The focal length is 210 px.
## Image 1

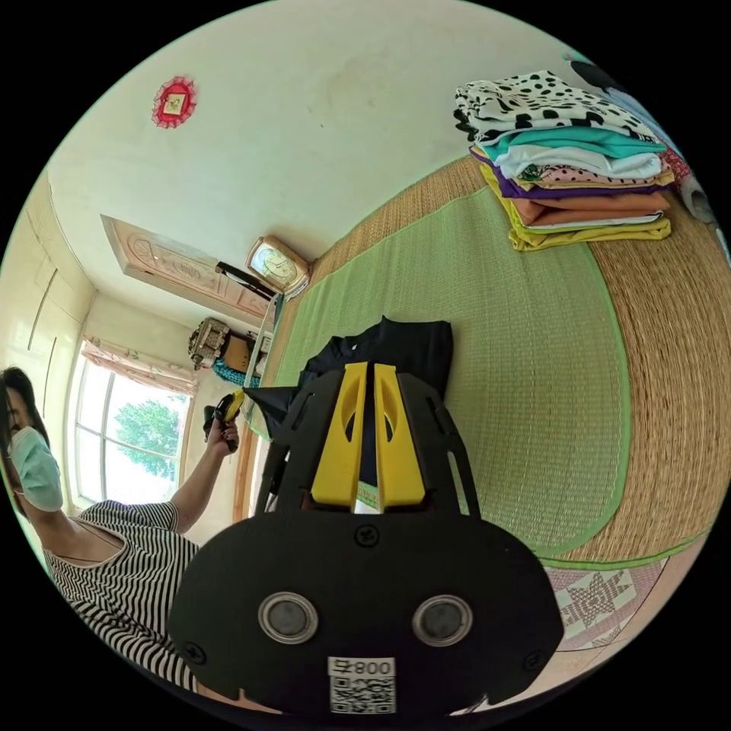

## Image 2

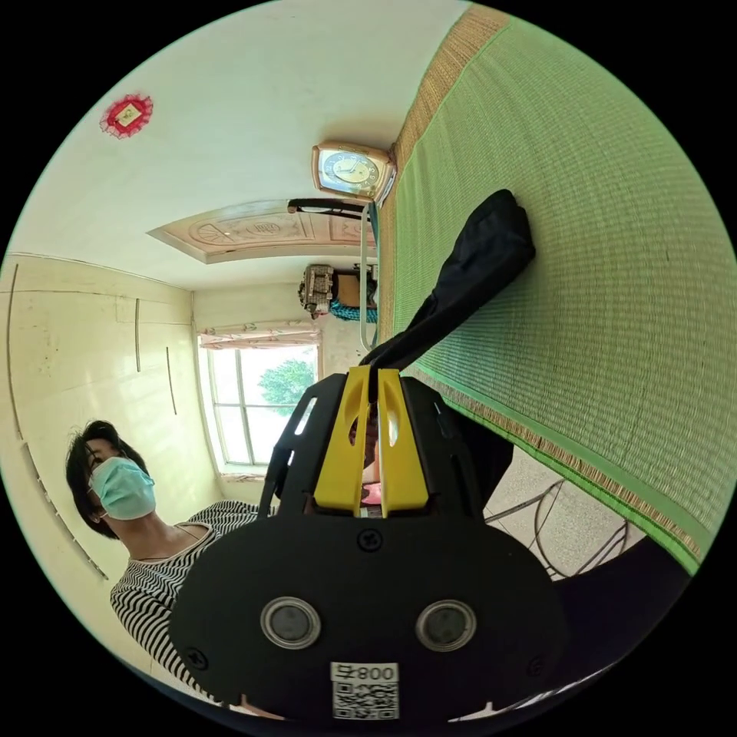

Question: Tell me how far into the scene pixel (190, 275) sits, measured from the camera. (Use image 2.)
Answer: 218.5 cm

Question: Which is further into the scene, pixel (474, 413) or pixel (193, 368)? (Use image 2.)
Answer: pixel (193, 368)

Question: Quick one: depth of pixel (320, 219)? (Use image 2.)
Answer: 149.8 cm

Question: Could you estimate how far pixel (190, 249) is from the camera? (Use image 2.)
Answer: 156.7 cm

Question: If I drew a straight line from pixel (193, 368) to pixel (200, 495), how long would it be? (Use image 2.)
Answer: 245.6 cm

